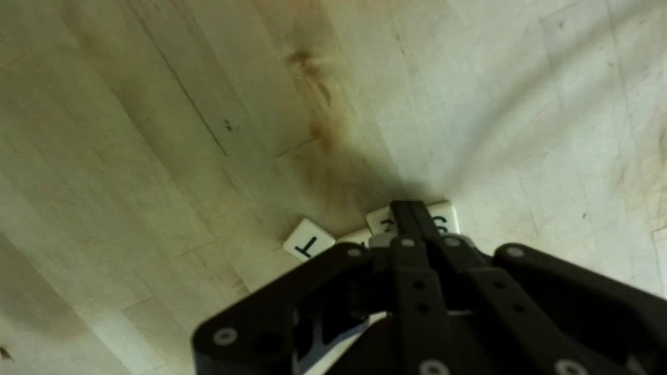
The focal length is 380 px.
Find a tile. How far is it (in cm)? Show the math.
Location: (309, 241)
Edge pixels: (297, 257), (321, 228)
Apparent size = √((321 - 297)² + (257 - 228)²) = 38 px
Real size ≈ 1.9 cm
Depth = focal length × real size / apparent size = 380 × 1.9 / 38 = 19.0 cm
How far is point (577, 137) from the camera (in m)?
0.159
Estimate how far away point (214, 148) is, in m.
0.167
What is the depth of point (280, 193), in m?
0.174
